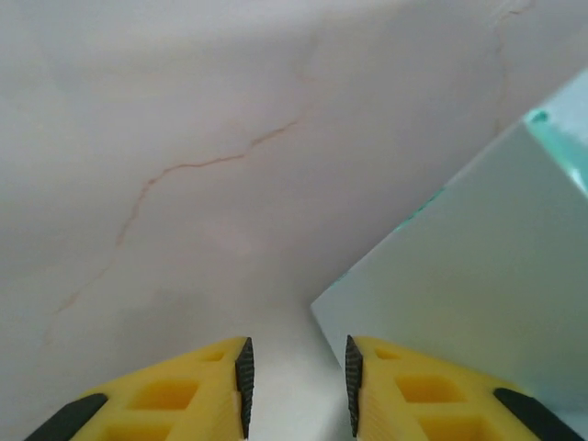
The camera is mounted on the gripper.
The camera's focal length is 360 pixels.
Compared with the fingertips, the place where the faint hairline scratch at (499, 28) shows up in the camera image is higher.
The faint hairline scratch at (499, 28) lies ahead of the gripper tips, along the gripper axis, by 19.3 centimetres.
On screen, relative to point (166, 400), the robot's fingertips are higher.
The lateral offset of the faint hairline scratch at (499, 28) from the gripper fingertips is 12.9 centimetres right.
